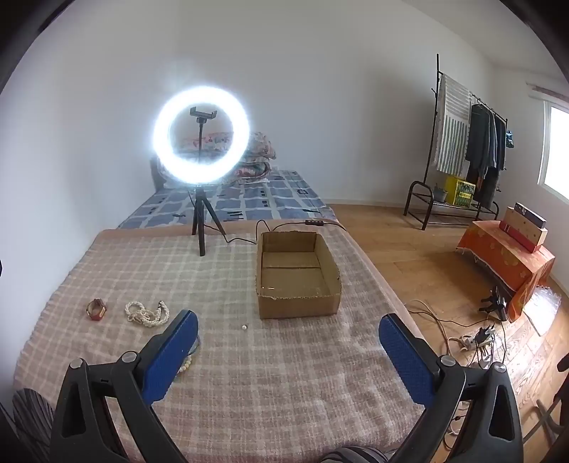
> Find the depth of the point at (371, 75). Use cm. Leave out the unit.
140.4
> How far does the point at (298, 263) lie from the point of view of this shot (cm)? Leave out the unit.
59.1
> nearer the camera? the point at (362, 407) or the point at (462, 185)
point at (362, 407)
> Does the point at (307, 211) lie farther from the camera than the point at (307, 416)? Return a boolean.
true
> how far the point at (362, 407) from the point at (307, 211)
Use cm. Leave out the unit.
82.4
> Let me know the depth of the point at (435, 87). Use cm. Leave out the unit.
144.6
